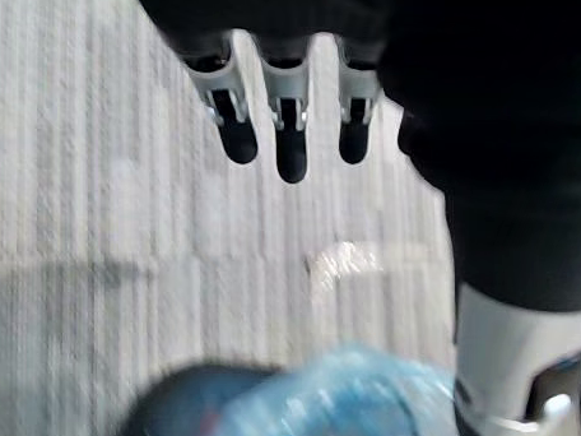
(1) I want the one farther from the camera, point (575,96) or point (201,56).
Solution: point (201,56)
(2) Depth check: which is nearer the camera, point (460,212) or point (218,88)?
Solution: point (460,212)
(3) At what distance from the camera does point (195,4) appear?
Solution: 2.9 inches
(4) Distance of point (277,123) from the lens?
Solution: 6.6 inches
